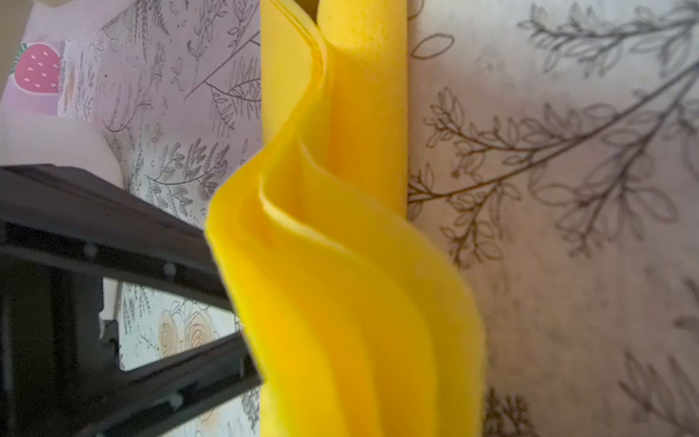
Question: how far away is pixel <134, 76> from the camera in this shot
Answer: 11.1 in.

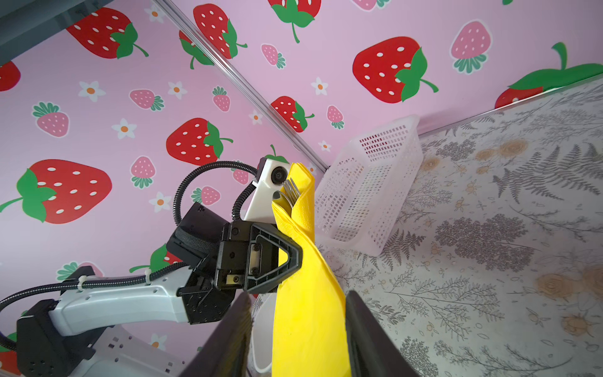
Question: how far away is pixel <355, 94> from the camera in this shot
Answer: 26.2 in.

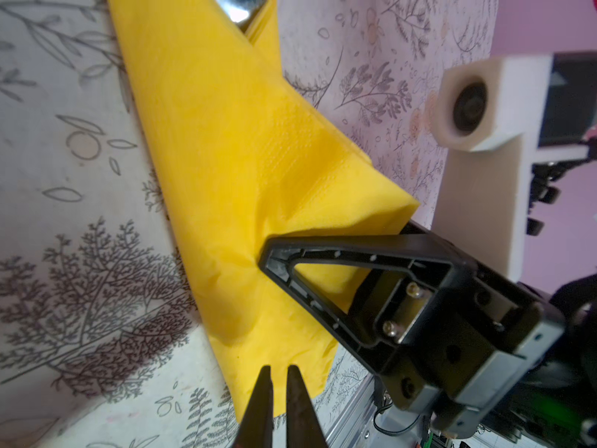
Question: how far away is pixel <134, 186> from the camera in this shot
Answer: 3.1 in.

